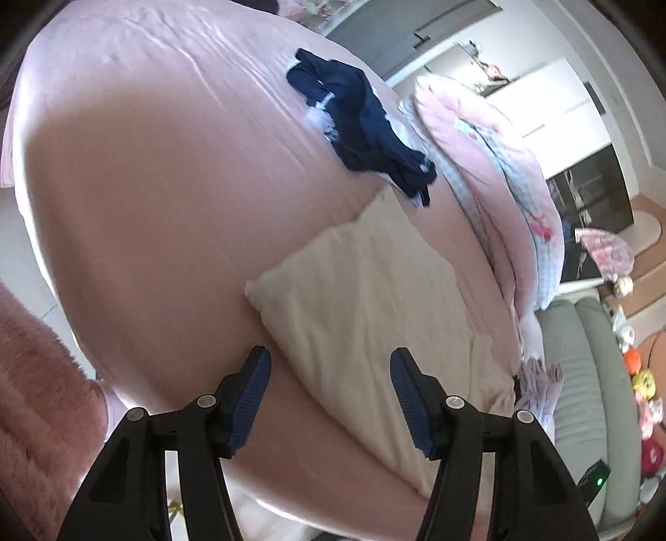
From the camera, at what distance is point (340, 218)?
0.231 meters

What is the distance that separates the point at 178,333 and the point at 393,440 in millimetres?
158

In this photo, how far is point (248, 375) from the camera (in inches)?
3.81

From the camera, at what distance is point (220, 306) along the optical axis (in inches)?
4.95

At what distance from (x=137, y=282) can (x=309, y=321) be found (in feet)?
0.332

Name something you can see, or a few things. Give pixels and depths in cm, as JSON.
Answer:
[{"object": "bed", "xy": [157, 217], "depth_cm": 11.4}]

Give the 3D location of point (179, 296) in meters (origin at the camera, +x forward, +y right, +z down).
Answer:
(0.112, -0.075, 0.006)

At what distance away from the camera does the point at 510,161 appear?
1.961ft

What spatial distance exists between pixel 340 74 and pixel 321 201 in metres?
0.195

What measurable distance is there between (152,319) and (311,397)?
0.327 ft

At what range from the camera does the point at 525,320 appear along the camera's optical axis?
3.060ft

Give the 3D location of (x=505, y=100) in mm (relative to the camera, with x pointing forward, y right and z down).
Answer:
(1180, 1280, -1345)

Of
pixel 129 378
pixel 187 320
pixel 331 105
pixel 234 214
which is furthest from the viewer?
pixel 331 105

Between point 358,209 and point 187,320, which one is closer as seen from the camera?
point 187,320

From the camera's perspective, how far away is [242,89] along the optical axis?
0.198 metres

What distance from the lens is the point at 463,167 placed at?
663 millimetres

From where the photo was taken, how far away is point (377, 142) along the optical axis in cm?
27.9

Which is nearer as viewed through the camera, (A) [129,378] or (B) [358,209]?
(A) [129,378]
